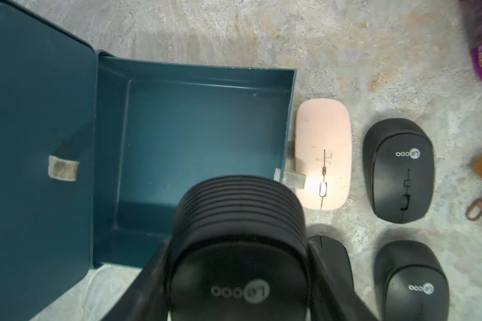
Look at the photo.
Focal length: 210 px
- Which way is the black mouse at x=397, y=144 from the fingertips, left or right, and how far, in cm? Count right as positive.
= 14.5
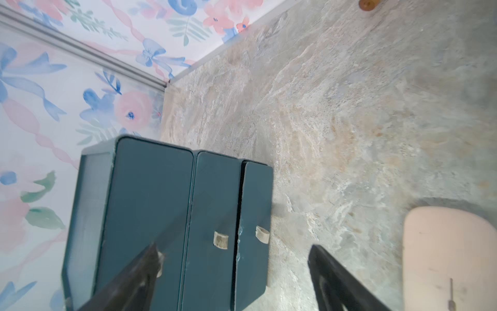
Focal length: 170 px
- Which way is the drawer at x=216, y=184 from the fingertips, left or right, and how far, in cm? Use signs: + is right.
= -2.7
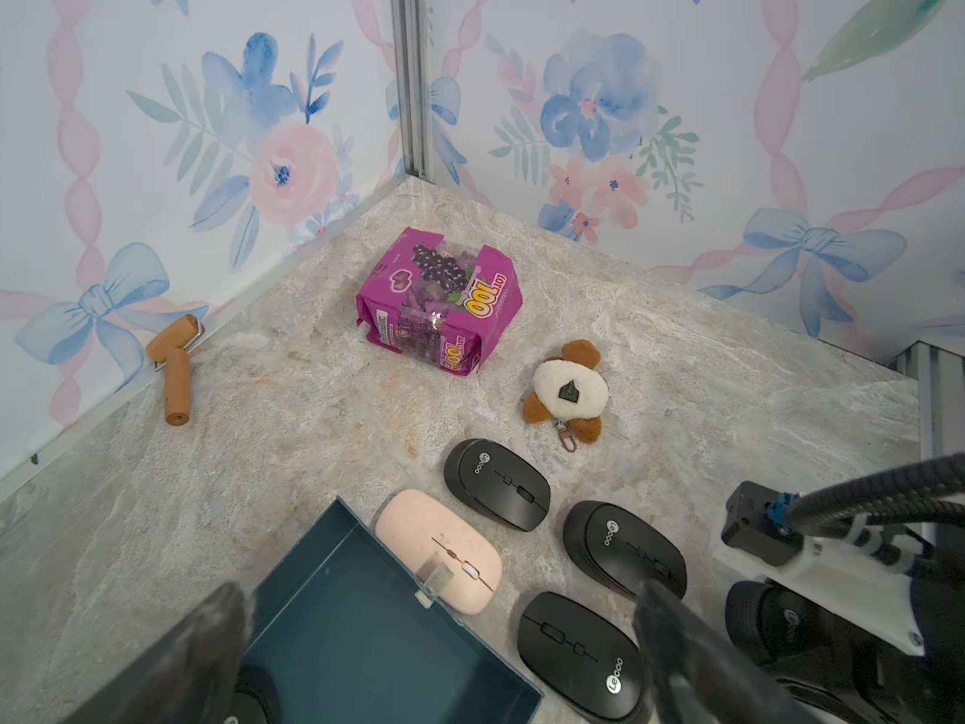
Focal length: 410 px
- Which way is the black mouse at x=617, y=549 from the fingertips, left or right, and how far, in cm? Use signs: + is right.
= 13.7
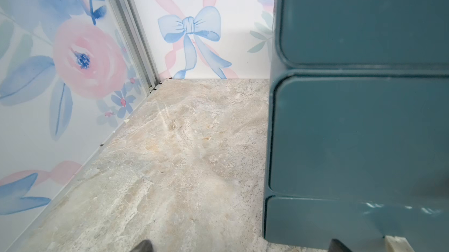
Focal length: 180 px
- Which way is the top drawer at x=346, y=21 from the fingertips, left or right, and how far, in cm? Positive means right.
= 3.7
